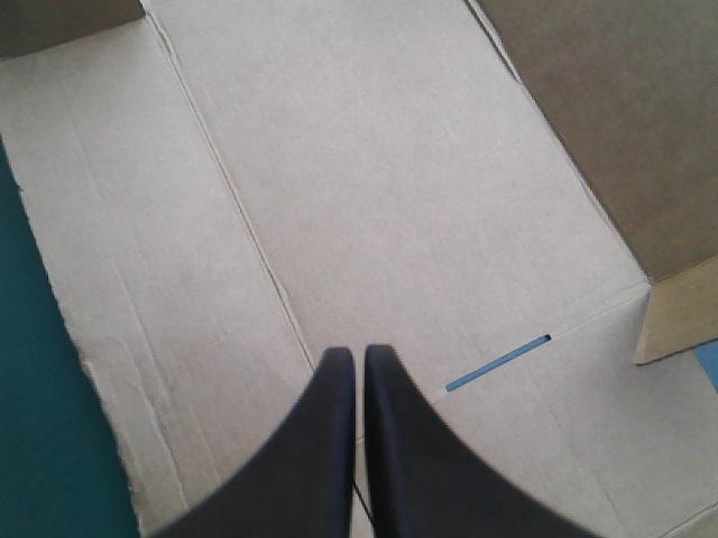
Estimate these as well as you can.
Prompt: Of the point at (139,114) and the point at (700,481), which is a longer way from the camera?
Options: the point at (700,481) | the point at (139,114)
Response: the point at (139,114)

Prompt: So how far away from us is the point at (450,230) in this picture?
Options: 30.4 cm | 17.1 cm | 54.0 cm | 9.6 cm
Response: 30.4 cm

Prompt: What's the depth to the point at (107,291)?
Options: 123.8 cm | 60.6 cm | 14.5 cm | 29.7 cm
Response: 29.7 cm

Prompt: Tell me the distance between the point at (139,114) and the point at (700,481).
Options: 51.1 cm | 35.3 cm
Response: 35.3 cm

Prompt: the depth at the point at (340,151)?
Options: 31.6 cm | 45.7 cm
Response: 31.6 cm

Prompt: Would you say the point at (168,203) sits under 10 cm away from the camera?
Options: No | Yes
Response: No

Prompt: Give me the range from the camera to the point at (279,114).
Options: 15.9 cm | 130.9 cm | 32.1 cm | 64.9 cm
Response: 32.1 cm

